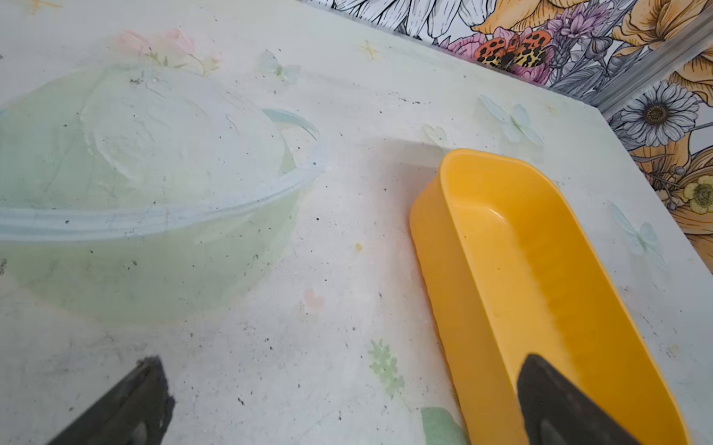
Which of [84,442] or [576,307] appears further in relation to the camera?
[576,307]

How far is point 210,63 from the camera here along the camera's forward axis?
307 mm

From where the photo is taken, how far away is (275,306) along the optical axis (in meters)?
0.243

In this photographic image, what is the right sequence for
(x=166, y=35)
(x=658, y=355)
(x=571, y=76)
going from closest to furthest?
(x=166, y=35) → (x=658, y=355) → (x=571, y=76)

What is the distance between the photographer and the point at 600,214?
52.1 centimetres

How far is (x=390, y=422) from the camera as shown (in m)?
0.248

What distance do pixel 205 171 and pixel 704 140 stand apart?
840 millimetres

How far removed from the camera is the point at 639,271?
493mm

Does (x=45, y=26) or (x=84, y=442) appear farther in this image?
(x=45, y=26)

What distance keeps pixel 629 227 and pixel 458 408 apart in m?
0.439

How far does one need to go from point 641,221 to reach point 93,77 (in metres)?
0.719

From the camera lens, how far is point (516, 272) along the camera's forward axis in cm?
37.3

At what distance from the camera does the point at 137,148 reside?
0.243 meters

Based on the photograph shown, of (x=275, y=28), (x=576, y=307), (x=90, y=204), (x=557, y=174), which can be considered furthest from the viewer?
(x=557, y=174)

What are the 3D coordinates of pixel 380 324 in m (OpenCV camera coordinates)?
(0.017, 0.068, 0.274)

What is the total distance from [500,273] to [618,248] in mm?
252

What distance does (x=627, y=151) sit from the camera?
29.76 inches

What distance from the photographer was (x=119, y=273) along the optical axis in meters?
0.208

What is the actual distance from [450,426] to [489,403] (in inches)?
1.62

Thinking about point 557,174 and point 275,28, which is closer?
point 275,28

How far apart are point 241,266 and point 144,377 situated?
0.158 m

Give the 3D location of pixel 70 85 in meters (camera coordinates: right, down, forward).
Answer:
(-0.203, -0.091, 0.239)

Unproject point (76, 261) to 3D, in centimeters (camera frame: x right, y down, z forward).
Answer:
(-15.7, 1.9, 20.0)
